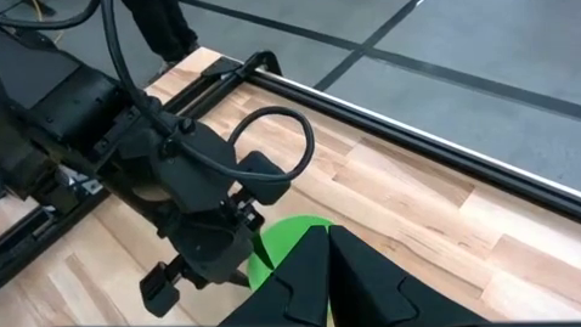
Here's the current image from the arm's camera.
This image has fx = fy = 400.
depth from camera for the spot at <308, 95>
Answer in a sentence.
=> From the viewpoint of this photo, the spot at <308, 95> is 66.9 centimetres away.
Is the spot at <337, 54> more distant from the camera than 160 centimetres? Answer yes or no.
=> yes
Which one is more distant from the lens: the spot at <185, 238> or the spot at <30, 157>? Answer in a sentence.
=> Of the spot at <185, 238> and the spot at <30, 157>, the one sitting further away is the spot at <30, 157>.
